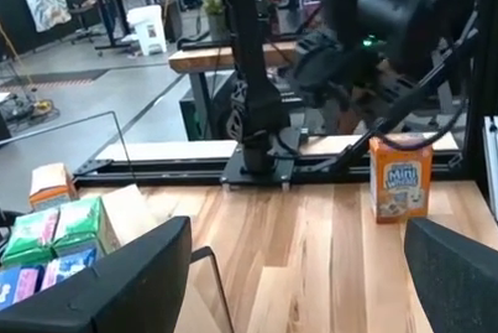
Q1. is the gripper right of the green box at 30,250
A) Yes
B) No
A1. A

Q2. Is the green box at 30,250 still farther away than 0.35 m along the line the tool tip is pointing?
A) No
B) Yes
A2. A

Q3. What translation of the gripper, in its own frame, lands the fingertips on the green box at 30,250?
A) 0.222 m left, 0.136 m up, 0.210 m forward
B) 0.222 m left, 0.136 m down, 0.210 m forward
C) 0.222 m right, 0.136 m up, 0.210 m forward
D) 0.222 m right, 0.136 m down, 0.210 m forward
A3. B

